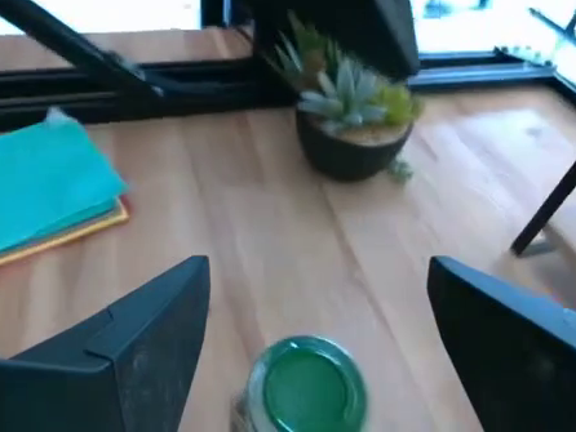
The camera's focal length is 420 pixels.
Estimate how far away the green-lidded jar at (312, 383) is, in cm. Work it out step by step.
Actual size: about 4.3 cm
Endpoints: (247, 383), (363, 383)
Size in pixels = 363 - 247 = 116 px
Distance from the camera = focal length * actual size / size in pixels = 420 * 4.3 / 116 = 15.6 cm
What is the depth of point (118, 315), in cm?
7.1
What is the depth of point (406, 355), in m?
0.28
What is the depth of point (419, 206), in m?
0.37
